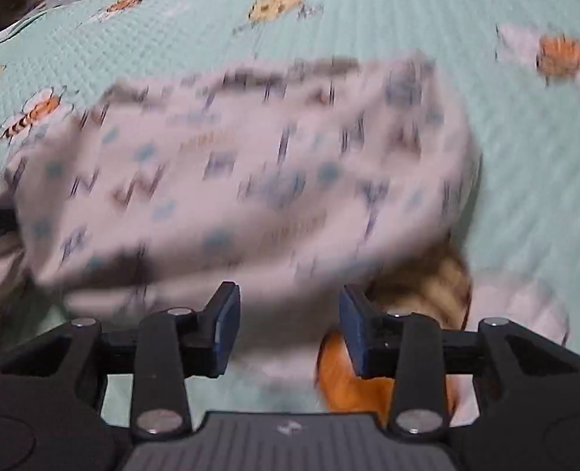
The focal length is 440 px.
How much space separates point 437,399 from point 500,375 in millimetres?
14

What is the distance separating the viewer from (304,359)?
0.190m

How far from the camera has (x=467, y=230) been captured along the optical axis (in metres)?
0.219

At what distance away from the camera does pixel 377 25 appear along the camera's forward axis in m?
0.403

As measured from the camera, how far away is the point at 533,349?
0.077 meters

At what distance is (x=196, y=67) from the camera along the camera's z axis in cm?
41.8

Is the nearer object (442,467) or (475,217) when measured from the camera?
(442,467)

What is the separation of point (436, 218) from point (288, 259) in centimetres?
6.5

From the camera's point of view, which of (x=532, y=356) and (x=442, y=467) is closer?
(x=442, y=467)

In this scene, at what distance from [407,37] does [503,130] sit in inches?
6.50

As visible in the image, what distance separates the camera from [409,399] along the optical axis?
0.065 meters

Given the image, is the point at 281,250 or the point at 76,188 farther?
the point at 76,188

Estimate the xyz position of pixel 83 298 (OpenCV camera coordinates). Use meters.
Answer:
(-0.091, 0.030, 0.180)

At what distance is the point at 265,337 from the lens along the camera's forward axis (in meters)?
0.186

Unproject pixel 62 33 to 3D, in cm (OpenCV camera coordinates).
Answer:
(-43.1, -36.7, 68.8)

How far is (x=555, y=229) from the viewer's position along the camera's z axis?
204 millimetres

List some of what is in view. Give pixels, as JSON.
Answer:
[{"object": "garment", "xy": [244, 181]}]

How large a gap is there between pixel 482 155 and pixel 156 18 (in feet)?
1.764
